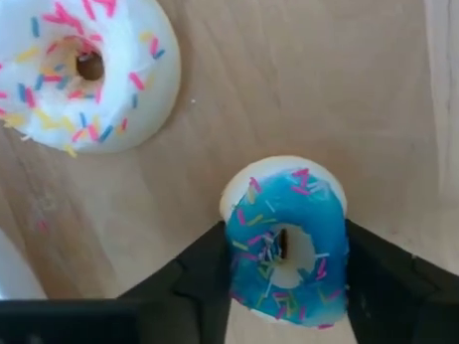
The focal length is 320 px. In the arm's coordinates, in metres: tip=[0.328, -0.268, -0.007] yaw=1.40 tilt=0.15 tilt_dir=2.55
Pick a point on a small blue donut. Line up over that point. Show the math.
Small blue donut: pixel (284, 249)
Where the gripper would land: (279, 226)
Gap right in the image ≈ -0.001 m
Gap up in the image ≈ -0.001 m
Image right, in the arm's axes = (cos(yaw), sin(yaw)) = (cos(1.40), sin(1.40)) = (0.170, 0.985)
Image up, in the arm's axes = (-sin(yaw), cos(yaw)) = (-0.985, 0.170)
Move = gap right · image right + gap up · image up = -0.001 · (0.170, 0.985) + (-0.001) · (-0.985, 0.170) = (0.001, -0.001) m
Target = tip + move = (0.328, -0.268) + (0.001, -0.001) = (0.329, -0.269) m
Distance to move = √(0.001² + (-0.001)²) = 0.001 m
Lined up already (within 0.02 m)? 0.001 < 0.02, so yes
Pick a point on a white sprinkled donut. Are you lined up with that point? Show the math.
White sprinkled donut: pixel (74, 69)
Where the gripper would land: (279, 226)
Gap right in the image ≈ -0.059 m
Gap up in the image ≈ 0.050 m
Image right, in the arm's axes = (cos(yaw), sin(yaw)) = (cos(1.40), sin(1.40)) = (0.170, 0.985)
Image up, in the arm's axes = (-sin(yaw), cos(yaw)) = (-0.985, 0.170)
Move = gap right · image right + gap up · image up = -0.059 · (0.170, 0.985) + 0.050 · (-0.985, 0.170) = (-0.059, -0.050) m
Target = tip + move = (0.328, -0.268) + (-0.059, -0.050) = (0.269, -0.318) m
Distance to move = √((-0.059)² + (-0.050)²) = 0.077 m
Lined up (within 0.02 m)? 0.077 ≥ 0.02, so no
